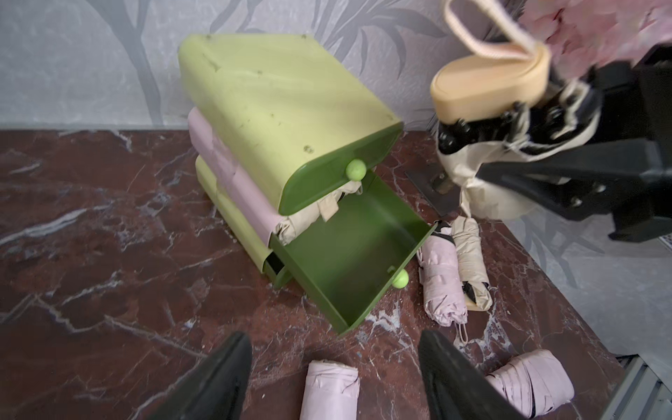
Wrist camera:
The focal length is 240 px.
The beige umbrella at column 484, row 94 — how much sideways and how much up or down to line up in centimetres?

right 8 cm; up 8 cm

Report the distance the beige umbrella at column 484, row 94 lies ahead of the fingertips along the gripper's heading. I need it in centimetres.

approximately 7 cm

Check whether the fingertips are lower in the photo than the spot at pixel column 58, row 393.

no

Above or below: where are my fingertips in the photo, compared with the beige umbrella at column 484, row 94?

below

